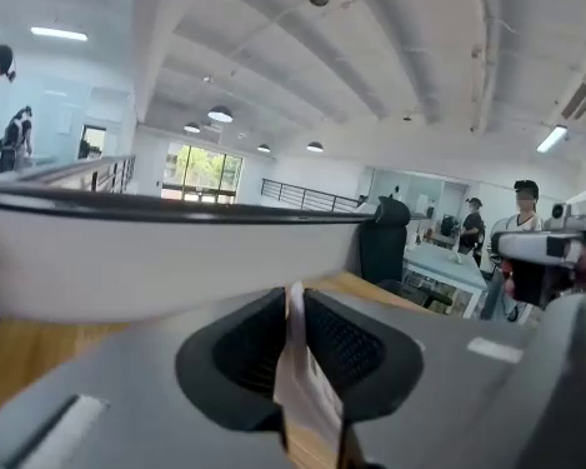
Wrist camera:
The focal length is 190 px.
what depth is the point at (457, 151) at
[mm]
about 3674 millimeters
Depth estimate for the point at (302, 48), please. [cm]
about 254.8 centimeters
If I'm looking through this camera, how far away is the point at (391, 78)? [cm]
about 286.7 centimeters
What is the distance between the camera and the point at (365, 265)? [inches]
about 38.3 inches
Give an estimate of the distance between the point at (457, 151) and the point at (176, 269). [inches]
about 238.8 inches
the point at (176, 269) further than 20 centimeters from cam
yes
